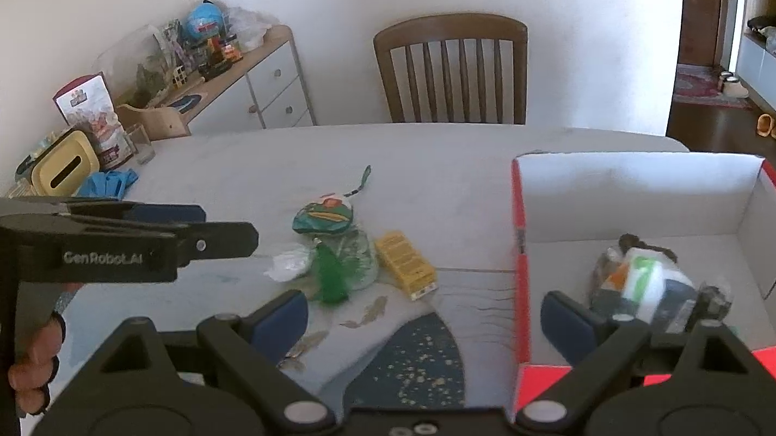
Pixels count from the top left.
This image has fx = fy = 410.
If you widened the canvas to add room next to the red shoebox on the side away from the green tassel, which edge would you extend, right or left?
Right.

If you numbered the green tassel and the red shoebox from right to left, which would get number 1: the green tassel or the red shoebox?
The red shoebox.

